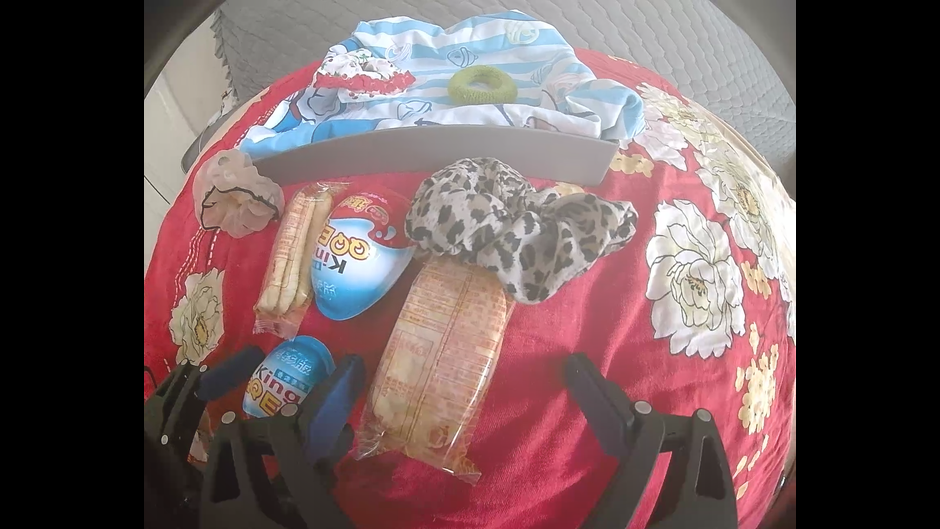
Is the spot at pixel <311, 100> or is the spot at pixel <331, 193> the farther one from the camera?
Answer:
The spot at pixel <311, 100>.
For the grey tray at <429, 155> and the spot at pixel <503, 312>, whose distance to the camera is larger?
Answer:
The grey tray at <429, 155>.
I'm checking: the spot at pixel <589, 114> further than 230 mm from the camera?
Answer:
No.
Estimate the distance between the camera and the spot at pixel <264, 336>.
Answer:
Approx. 116 mm.
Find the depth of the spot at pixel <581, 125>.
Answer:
Approx. 110 mm.
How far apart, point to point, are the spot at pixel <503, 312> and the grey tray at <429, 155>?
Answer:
Approx. 109 mm.
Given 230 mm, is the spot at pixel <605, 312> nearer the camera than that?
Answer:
Yes.
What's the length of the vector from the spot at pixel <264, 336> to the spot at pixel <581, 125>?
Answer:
Approx. 227 mm.
